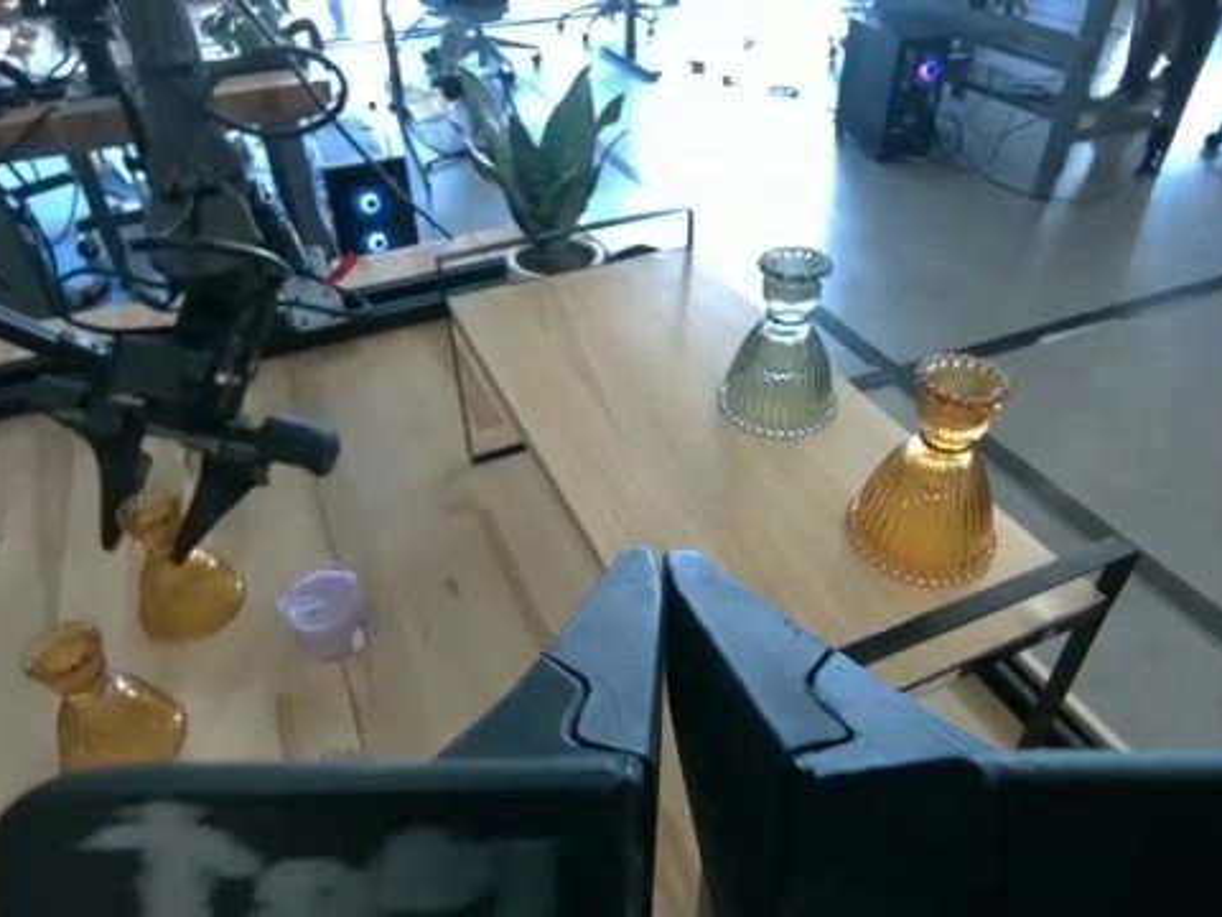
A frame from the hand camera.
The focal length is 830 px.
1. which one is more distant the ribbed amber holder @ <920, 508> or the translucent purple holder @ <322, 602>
The translucent purple holder.
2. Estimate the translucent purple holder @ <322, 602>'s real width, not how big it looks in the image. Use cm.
Around 4.5 centimeters.
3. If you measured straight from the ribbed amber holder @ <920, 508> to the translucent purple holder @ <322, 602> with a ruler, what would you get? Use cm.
Around 35.7 centimeters.
